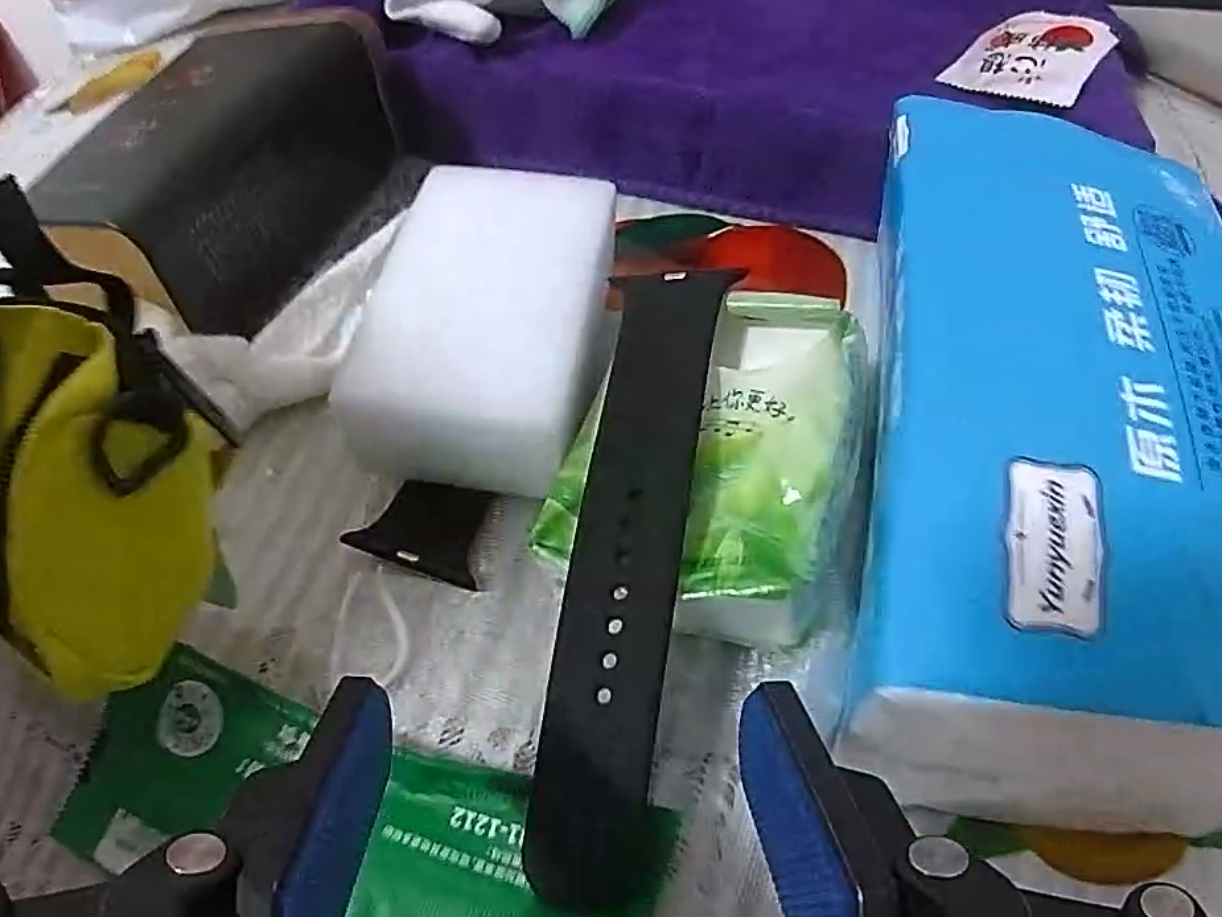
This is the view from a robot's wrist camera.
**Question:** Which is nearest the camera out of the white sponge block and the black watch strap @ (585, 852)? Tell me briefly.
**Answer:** The black watch strap, I think.

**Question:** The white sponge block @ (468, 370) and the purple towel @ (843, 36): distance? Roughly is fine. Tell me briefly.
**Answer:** It comes to 0.26 m.

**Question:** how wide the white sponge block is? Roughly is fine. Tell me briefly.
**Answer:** I'd say 0.05 m.

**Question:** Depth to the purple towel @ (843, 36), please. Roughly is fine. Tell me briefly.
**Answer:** Its depth is about 0.30 m.

